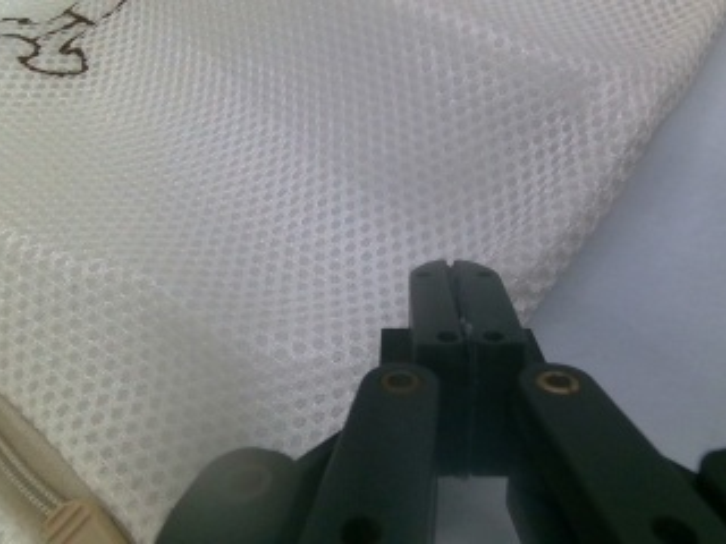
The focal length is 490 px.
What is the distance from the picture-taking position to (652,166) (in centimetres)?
14.3

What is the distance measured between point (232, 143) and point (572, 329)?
0.126 meters

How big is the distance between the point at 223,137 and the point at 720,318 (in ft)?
0.535

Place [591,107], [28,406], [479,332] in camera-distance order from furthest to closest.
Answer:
[591,107] > [28,406] > [479,332]

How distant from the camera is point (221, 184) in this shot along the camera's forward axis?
0.166 m

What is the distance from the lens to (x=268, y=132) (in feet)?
0.566

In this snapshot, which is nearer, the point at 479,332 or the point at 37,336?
the point at 479,332

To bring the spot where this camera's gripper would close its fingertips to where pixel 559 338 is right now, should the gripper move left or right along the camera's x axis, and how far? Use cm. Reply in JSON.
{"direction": "right", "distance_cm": 3.0}

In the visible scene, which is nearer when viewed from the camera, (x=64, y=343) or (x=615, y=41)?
(x=64, y=343)

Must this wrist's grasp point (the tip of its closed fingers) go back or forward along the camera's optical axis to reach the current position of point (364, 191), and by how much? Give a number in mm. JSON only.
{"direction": "forward", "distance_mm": 43}

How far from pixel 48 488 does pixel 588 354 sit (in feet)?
0.402

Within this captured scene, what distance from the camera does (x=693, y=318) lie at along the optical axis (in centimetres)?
12.3

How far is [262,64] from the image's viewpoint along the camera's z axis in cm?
18.2

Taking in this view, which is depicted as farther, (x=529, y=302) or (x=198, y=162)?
(x=198, y=162)

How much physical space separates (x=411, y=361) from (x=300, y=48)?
0.451 ft

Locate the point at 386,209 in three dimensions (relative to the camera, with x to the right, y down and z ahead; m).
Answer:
(0.007, -0.019, 0.148)

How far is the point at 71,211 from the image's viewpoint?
0.492 ft

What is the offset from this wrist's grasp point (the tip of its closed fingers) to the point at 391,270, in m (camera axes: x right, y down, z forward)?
(-0.011, -0.007, 0.023)

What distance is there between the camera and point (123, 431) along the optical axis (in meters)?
0.101

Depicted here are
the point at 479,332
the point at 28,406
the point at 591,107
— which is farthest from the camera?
the point at 591,107

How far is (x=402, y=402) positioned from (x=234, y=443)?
1.76 inches

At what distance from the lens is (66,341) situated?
11.4 centimetres

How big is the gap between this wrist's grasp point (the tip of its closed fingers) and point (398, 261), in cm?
2.8

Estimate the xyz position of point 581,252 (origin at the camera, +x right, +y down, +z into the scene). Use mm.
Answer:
(59, -5, 129)

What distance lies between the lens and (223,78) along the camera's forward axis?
0.607 ft

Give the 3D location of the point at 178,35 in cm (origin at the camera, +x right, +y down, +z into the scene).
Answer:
(-7.2, -9.3, 19.8)

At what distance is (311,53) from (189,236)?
80 millimetres
